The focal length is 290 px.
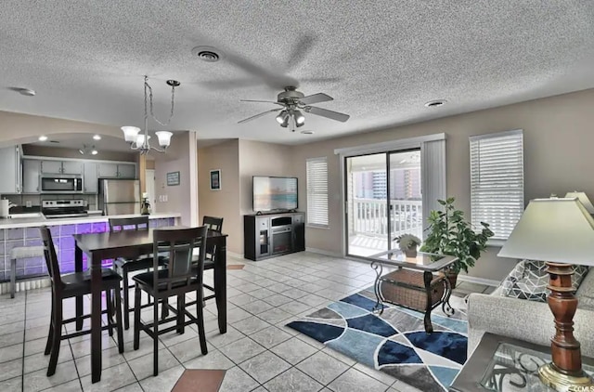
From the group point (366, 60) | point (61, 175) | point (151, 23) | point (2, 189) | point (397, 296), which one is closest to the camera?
point (151, 23)

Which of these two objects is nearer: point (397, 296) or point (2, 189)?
point (397, 296)

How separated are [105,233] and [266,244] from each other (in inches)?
122

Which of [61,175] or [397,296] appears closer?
[397,296]

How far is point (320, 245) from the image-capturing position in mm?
6141

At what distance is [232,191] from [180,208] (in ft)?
3.40

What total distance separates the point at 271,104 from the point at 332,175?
2.63 meters

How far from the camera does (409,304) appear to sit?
2992 mm

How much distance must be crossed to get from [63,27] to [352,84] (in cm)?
229

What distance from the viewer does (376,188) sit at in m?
5.32

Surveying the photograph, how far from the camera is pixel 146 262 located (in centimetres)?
284

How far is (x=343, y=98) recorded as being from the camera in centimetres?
332

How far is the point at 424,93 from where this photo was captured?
10.5ft

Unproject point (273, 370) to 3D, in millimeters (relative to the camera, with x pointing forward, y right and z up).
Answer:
(2141, -173, -1269)

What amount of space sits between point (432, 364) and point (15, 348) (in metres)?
3.35

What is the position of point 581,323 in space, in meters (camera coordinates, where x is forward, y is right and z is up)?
(1.34, 1.30, -0.58)

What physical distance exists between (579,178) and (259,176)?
15.3ft

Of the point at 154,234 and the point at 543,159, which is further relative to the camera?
the point at 543,159

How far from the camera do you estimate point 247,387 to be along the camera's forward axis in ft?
6.39

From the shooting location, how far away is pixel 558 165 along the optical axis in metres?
3.36

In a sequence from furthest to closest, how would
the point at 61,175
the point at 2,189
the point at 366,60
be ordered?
1. the point at 61,175
2. the point at 2,189
3. the point at 366,60

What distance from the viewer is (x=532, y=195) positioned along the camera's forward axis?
11.6 ft

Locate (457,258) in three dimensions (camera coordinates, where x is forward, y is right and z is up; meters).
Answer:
(3.16, 1.72, -0.67)
